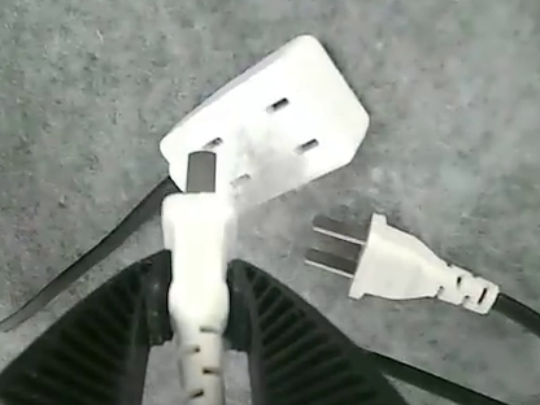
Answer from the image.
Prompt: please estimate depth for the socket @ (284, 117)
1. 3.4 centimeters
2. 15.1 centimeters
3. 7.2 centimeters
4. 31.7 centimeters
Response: 2

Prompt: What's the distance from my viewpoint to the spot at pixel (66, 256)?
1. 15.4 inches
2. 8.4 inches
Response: 2

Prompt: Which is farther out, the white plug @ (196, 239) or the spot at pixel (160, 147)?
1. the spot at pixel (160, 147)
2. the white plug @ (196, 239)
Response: 1

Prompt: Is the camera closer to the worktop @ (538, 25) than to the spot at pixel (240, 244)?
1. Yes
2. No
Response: 1

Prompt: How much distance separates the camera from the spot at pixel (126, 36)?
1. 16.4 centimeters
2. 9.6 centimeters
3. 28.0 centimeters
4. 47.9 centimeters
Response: 1

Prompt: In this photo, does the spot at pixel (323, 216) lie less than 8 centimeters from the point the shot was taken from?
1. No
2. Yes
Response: 1

